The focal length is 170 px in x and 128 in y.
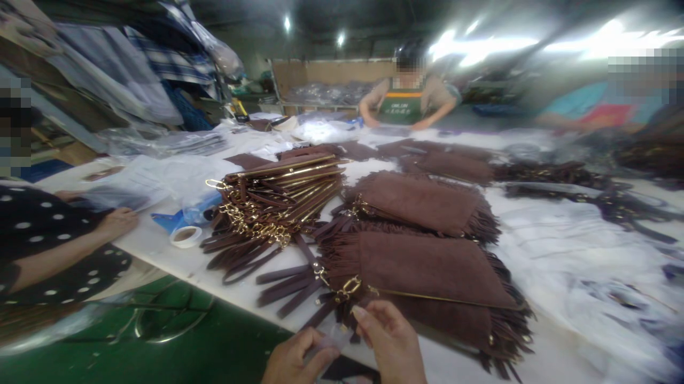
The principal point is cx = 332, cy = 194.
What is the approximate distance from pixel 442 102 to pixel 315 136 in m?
1.084

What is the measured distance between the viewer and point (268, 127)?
129.9 cm

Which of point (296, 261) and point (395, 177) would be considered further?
point (395, 177)

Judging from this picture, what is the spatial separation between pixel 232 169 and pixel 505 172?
46.94 inches

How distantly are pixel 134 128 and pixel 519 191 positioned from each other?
6.236 ft

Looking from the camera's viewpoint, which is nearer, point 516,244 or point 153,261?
point 516,244

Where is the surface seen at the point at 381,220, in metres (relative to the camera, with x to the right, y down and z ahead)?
(0.151, 0.106, 0.515)

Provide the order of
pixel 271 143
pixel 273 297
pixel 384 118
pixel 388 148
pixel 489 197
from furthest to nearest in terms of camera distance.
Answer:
1. pixel 384 118
2. pixel 271 143
3. pixel 388 148
4. pixel 489 197
5. pixel 273 297

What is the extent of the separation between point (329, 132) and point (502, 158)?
0.953m

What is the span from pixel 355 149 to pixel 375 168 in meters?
0.255

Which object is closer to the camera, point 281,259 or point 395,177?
point 281,259

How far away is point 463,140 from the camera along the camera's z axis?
3.674 feet

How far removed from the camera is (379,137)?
3.793 feet

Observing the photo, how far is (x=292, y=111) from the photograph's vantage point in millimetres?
2162

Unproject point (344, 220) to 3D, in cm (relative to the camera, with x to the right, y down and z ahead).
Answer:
(3.4, 10.4, 49.6)

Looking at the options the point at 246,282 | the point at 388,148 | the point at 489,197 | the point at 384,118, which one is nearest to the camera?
the point at 246,282

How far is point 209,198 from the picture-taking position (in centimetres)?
55.6

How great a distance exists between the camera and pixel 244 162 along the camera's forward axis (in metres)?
0.879

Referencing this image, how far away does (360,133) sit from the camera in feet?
3.938

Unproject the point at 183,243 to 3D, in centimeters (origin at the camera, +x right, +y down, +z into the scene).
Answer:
(-44.3, 19.5, 49.5)

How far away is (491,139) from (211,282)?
5.694 feet

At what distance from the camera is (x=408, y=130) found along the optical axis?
1282 millimetres

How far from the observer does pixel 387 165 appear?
873 mm
